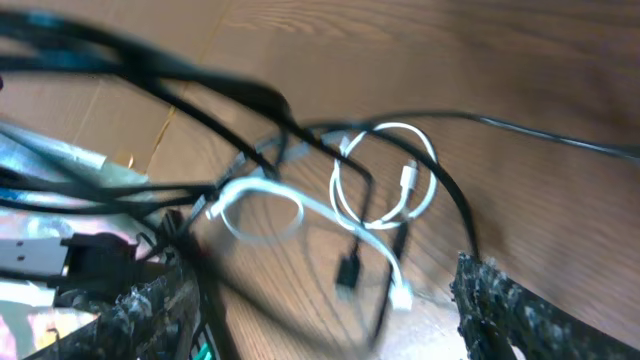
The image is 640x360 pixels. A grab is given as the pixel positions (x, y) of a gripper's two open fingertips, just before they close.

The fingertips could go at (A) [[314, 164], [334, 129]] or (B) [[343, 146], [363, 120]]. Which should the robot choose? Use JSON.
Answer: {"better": "A", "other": "misses"}

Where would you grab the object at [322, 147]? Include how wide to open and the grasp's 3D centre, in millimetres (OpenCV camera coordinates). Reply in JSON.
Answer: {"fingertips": [[324, 164], [339, 140]], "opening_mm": 30, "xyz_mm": [16, -27, 344]}

